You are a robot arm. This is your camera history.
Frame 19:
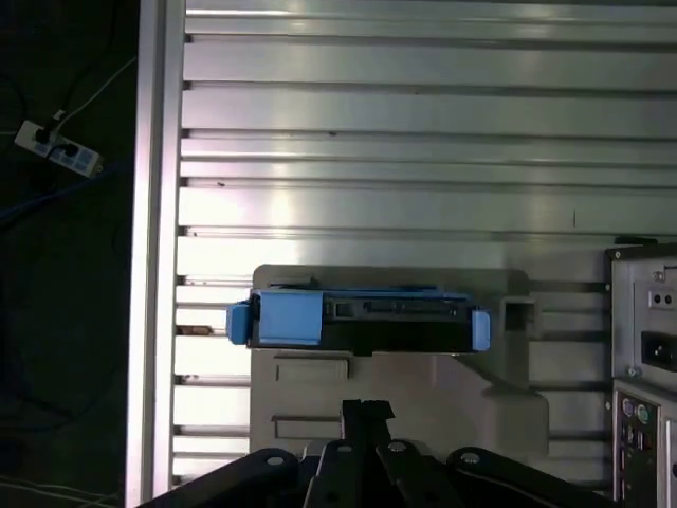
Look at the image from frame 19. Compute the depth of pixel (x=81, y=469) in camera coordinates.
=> About 1114 millimetres
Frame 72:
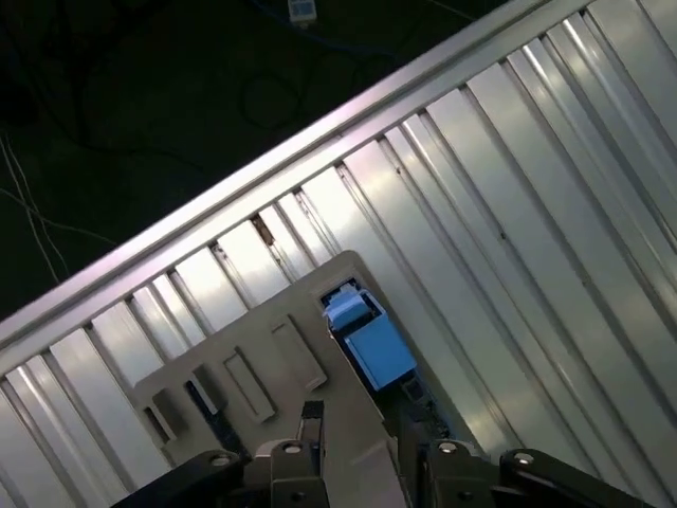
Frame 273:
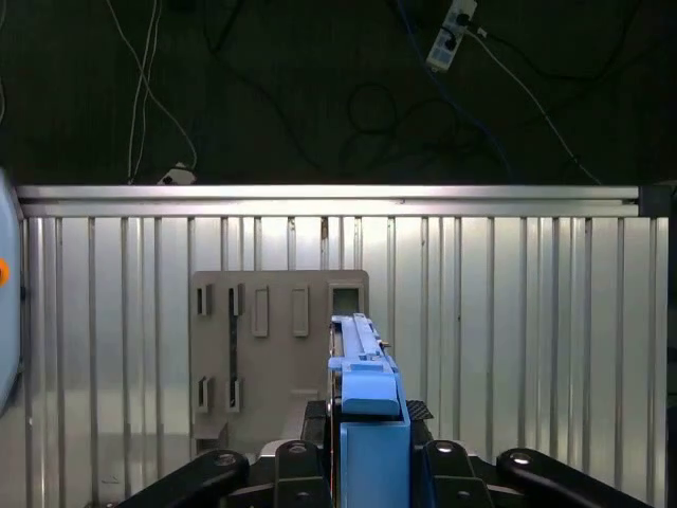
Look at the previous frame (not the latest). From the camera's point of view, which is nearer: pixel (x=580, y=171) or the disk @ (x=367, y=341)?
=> The disk @ (x=367, y=341)
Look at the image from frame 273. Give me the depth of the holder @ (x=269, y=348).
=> About 491 millimetres
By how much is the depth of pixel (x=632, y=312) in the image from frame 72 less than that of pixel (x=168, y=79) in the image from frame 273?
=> 951 millimetres
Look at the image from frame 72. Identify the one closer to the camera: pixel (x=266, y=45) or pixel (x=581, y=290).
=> Pixel (x=581, y=290)
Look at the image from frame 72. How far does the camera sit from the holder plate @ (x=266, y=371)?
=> About 324 millimetres
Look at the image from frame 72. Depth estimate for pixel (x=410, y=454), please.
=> About 132 millimetres
